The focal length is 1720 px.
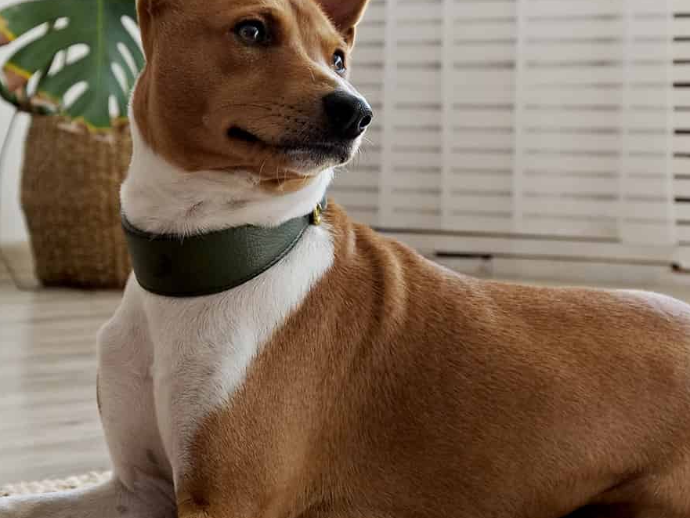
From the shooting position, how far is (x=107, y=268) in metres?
4.18

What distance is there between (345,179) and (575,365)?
3696 millimetres

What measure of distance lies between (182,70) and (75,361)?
1571mm

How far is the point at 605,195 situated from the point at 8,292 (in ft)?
5.58

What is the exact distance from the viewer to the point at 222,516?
4.54 ft

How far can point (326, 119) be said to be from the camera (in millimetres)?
1364

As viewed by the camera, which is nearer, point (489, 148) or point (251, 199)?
point (251, 199)

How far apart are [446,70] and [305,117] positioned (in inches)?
146

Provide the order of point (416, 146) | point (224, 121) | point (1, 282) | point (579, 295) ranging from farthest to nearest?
point (416, 146) → point (1, 282) → point (579, 295) → point (224, 121)

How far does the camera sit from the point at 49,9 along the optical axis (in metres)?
4.13

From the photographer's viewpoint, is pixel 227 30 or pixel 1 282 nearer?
pixel 227 30

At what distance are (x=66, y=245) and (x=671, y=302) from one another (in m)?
2.65

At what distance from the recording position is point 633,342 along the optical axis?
5.35 feet

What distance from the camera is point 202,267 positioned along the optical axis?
1.43 m

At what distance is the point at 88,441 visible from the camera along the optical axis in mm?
2176

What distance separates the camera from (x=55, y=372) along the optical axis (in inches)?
109

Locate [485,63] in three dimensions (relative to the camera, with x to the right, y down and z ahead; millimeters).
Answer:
(411, -568, 4987)

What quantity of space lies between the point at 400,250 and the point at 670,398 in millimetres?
285

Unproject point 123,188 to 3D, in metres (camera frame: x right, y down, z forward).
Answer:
(-0.20, -0.06, 1.52)

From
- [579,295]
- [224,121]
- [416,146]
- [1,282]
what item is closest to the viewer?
[224,121]

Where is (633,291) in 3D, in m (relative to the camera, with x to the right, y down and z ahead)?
(0.29, 0.03, 1.73)

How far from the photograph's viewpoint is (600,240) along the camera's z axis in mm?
4836
